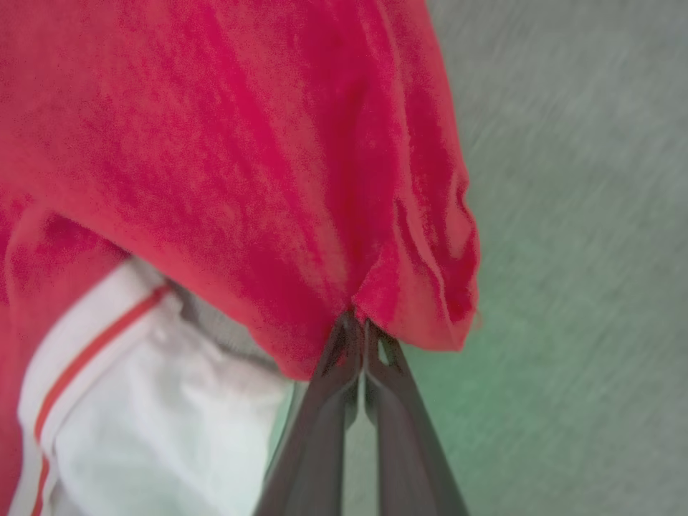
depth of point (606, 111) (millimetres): 108
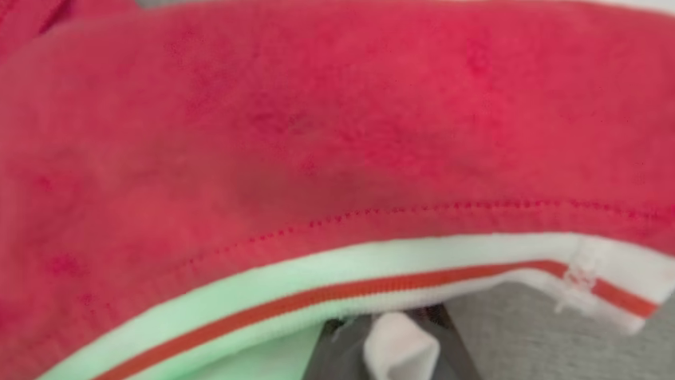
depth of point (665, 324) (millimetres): 104
